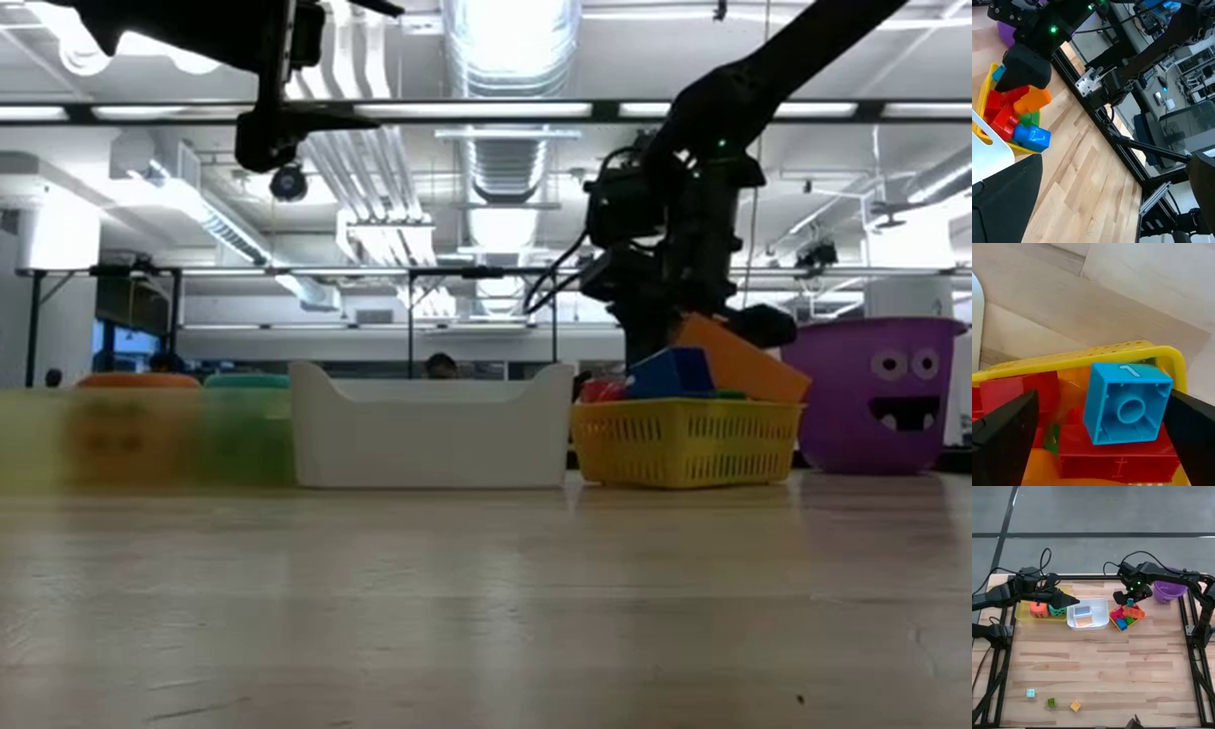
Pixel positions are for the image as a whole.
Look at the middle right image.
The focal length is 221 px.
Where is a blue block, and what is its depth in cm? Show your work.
Location: (1127, 403)
Edge pixels: (1085, 403), (1166, 406)
Size in pixels = √((1166 − 1085)² + (406 − 403)²) = 81 px
Physical size ≈ 3.6 cm
Distance from the camera = focal length × physical size ÷ size in pixels = 221 × 3.6 ÷ 81 = 9.8 cm
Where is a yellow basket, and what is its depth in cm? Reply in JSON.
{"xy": [1070, 361], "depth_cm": 11.1}
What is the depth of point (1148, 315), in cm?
14.9
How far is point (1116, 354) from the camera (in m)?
0.10
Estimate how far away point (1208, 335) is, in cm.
14.5
